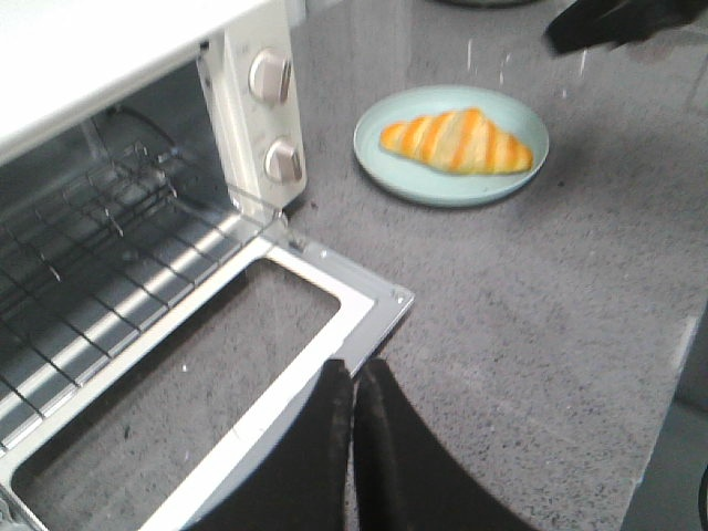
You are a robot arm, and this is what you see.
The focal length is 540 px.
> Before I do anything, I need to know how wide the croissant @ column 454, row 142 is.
~6.6 cm
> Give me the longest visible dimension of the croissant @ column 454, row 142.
~14.3 cm
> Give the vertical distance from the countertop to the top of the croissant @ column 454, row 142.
~4.8 cm
